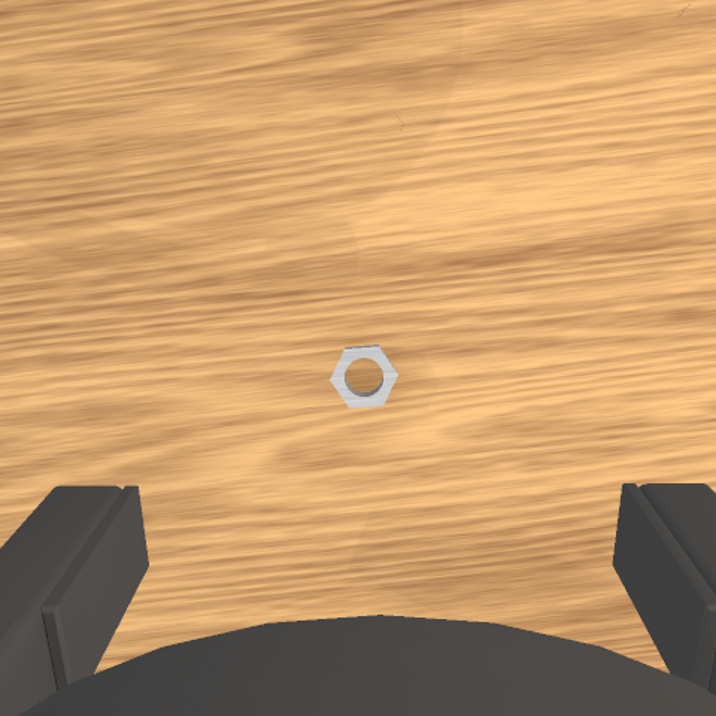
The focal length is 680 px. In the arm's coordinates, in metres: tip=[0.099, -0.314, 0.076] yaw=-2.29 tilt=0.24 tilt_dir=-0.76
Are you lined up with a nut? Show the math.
Nut: at (364, 397)
Spot straight below the gripper: (377, 471)
Error right in the picture ~ -0.003 m
Error up in the picture ~ 0.019 m
Picture right, in the arm's axes = (cos(yaw), sin(yaw)) = (cos(-2.29), sin(-2.29)) = (-0.659, -0.752)
Picture up, in the arm's axes = (-sin(yaw), cos(yaw)) = (0.752, -0.659)
Move = error right * picture right + error up * picture up = -0.003 * (-0.659, -0.752) + 0.019 * (0.752, -0.659) = (0.016, -0.010) m
New position = tip + move = (0.099, -0.314) + (0.016, -0.010) = (0.115, -0.324) m
Distance to move = sqrt(0.016**2 + (-0.010)**2) = 0.019 m
Lined up (within 0.02 m)? 0.019 < 0.02, so yes
